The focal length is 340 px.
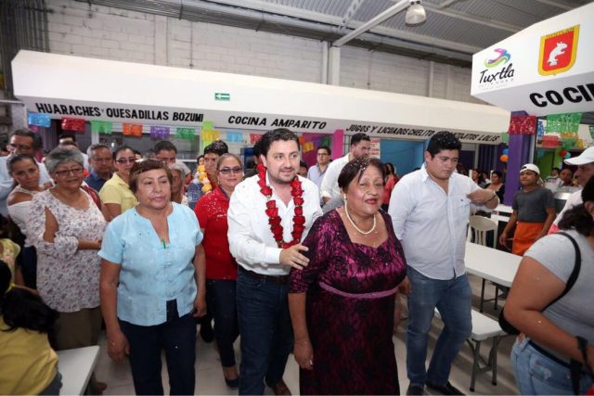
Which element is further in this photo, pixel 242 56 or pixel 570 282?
pixel 242 56

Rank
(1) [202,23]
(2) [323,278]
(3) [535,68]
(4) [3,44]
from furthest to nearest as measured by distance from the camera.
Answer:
1. (1) [202,23]
2. (4) [3,44]
3. (3) [535,68]
4. (2) [323,278]

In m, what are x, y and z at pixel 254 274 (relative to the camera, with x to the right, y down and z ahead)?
(-0.22, 0.41, 1.79)

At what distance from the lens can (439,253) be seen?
211cm

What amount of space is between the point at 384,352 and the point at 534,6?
9.53 m

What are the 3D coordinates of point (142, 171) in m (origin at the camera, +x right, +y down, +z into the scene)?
(-0.78, -0.14, 1.70)

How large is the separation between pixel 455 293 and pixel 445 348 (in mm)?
389

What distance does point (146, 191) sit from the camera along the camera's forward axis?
1.66 meters

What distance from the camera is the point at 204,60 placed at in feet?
25.5

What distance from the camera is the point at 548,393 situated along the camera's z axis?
122cm

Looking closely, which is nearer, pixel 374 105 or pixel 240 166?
pixel 240 166

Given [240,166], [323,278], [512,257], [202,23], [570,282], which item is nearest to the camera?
[570,282]

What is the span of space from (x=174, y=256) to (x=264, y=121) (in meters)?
4.97

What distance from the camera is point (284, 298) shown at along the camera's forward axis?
1842 millimetres

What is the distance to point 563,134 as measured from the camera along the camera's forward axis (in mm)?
5754

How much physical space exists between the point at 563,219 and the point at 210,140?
5.59m

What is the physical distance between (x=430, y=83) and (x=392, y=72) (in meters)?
1.34

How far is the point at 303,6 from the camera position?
7379 millimetres

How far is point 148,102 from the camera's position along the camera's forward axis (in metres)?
5.40

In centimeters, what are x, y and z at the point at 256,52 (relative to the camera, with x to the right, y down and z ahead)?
(-98, -352, 817)

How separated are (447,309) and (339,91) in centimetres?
557

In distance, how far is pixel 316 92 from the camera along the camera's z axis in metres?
6.54

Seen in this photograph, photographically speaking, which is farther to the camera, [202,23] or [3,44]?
[202,23]
